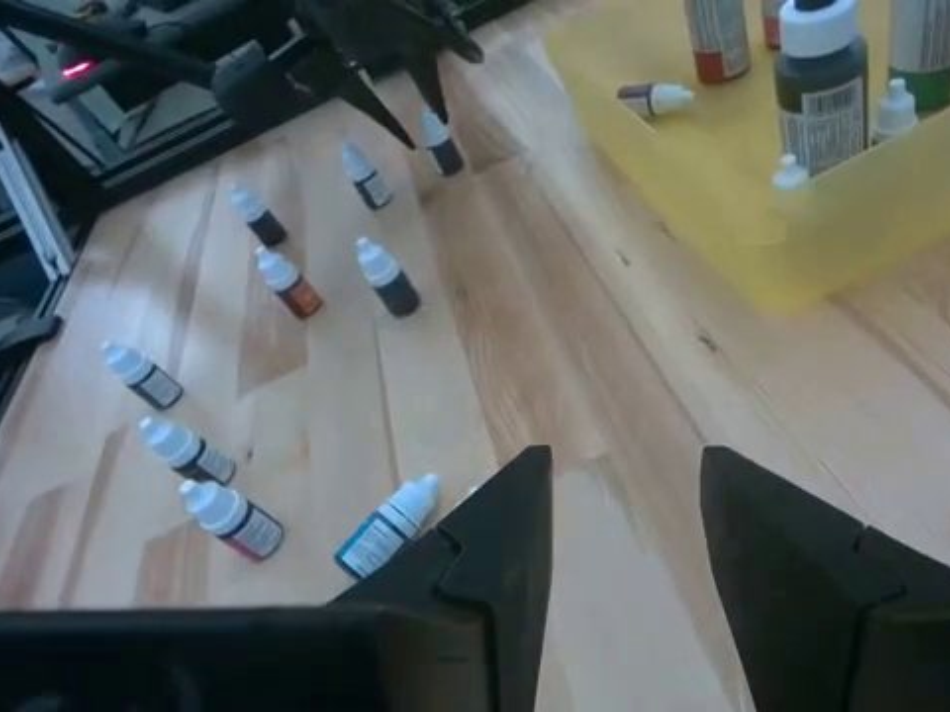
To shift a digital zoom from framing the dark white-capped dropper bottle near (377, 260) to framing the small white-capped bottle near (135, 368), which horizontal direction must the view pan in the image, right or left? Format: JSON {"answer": "left"}
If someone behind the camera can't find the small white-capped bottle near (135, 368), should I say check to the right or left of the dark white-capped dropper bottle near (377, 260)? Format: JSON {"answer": "left"}
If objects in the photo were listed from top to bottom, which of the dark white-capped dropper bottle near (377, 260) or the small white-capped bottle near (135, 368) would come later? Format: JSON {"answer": "the small white-capped bottle"}
